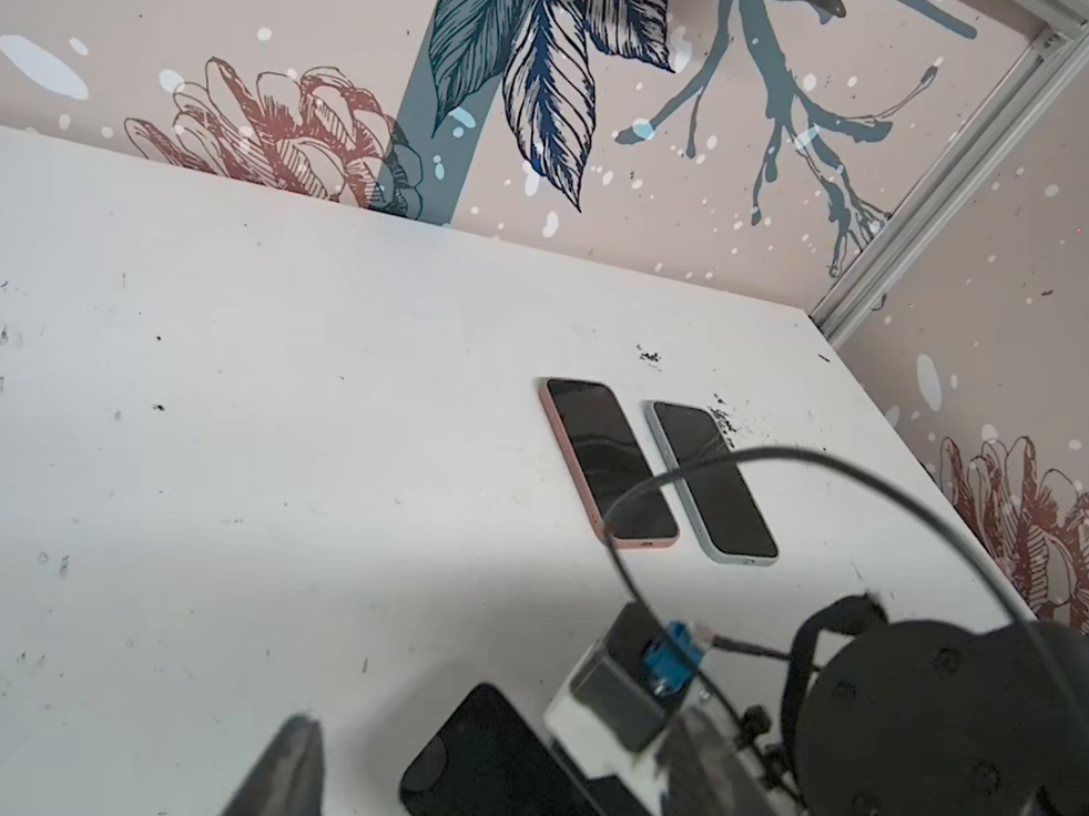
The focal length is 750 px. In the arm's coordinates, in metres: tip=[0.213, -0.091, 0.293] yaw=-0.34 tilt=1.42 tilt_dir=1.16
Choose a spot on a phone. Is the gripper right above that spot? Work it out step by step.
Phone: pixel (514, 809)
Where the gripper would land: below the image
Offset right in the image: about 0.115 m
Offset up in the image: about 0.096 m
Image right, in the arm's axes = (cos(yaw), sin(yaw)) = (cos(-0.34), sin(-0.34)) = (0.943, -0.333)
Image up, in the arm's axes = (-sin(yaw), cos(yaw)) = (0.333, 0.943)
Move = offset right * image right + offset up * image up = 0.115 * (0.943, -0.333) + 0.096 * (0.333, 0.943) = (0.140, 0.052) m
New position = tip + move = (0.213, -0.091) + (0.140, 0.052) = (0.353, -0.039) m
Length of the move = sqrt(0.140^2 + 0.052^2) = 0.149 m
Lined up (within 0.02 m)? 0.149 >= 0.02, so no
